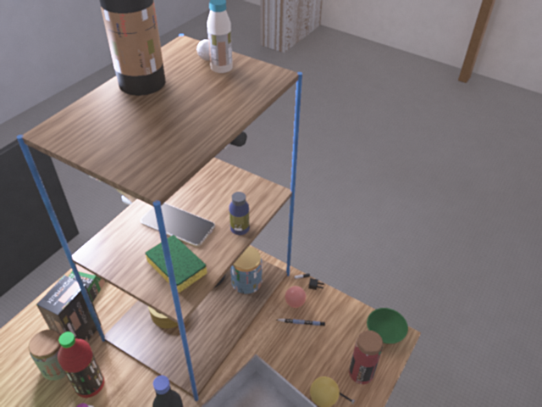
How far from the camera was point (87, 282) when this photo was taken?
1.349 m

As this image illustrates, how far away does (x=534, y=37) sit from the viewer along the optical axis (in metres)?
3.504

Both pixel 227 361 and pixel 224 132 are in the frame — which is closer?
pixel 224 132

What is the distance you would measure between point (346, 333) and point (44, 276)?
1736 millimetres

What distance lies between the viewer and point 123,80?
36.41 inches

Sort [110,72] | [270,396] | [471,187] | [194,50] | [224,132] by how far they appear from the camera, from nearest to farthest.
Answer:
[224,132]
[194,50]
[270,396]
[471,187]
[110,72]

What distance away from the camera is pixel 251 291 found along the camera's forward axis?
1.381 meters

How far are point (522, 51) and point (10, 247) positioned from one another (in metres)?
3.454

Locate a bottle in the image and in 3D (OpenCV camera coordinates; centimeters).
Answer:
(219, 37), at (-9.5, -30.7, 94.9)

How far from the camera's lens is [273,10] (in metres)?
3.878

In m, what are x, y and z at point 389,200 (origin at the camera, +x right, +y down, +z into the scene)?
(0.666, -0.017, 2.889)

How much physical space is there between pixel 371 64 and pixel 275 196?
3.046m

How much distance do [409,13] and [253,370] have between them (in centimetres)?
344.1

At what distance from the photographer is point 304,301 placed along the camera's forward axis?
1.354m

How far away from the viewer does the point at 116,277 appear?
1036 millimetres

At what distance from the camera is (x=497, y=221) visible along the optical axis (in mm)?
2783

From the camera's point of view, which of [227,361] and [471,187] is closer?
[227,361]

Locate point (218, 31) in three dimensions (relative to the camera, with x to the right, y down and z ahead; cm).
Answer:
(-9.6, -31.5, 94.1)
